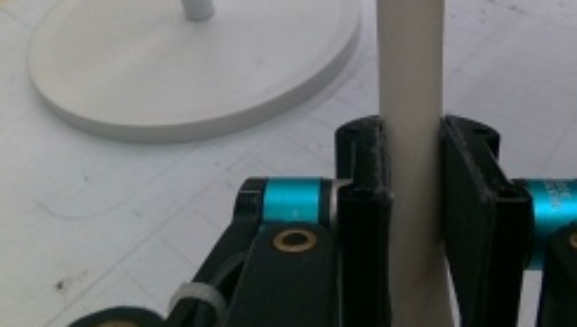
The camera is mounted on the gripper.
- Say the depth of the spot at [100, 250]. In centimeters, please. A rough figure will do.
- around 24 cm
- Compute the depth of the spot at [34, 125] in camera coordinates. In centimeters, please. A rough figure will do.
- around 30 cm
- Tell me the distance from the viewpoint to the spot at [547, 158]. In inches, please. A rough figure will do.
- around 9 in
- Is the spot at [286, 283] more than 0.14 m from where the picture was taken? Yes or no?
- no
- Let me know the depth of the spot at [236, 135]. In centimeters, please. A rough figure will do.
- around 27 cm
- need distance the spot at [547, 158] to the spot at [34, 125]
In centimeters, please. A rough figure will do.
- around 27 cm
